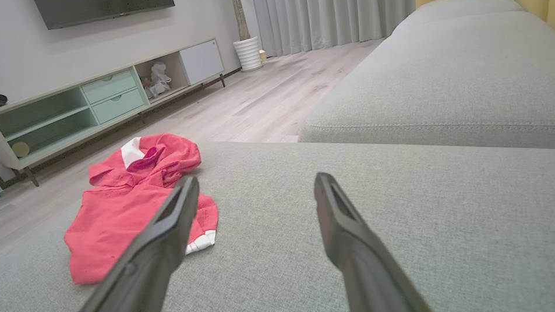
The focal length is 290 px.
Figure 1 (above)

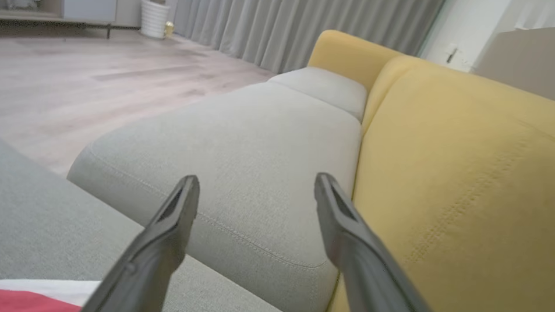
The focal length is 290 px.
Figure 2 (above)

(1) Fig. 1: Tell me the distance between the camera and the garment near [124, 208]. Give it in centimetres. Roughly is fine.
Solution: ~35 cm
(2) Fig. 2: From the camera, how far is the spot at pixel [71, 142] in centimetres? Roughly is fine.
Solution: ~105 cm
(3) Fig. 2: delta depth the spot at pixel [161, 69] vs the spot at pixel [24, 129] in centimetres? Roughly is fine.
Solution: ~123 cm
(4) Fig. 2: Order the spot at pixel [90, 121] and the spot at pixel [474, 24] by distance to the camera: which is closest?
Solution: The spot at pixel [90, 121]
